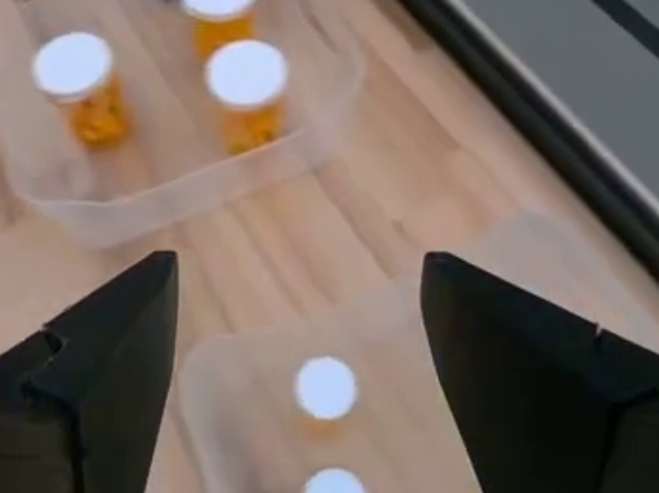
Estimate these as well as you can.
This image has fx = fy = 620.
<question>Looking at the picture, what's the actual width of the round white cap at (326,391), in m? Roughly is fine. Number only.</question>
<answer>0.03</answer>
